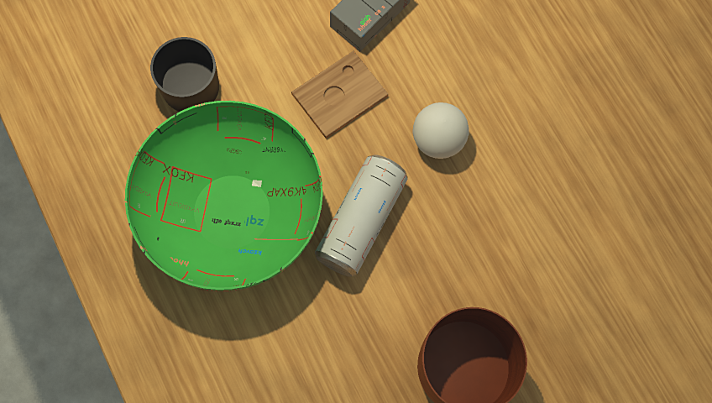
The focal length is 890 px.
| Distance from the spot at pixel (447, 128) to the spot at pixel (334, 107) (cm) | 14 cm |
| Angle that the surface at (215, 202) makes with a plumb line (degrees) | 90 deg |
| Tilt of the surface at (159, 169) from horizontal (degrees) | 53 deg |
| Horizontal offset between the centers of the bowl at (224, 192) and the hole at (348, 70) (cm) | 22 cm |
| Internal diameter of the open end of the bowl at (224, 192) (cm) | 21 cm |
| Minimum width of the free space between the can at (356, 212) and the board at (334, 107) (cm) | 6 cm |
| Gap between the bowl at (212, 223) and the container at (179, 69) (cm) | 3 cm |
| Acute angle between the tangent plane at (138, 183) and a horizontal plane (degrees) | 70 deg |
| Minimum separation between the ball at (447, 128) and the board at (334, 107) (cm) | 5 cm |
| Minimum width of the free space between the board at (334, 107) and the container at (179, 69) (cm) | 9 cm |
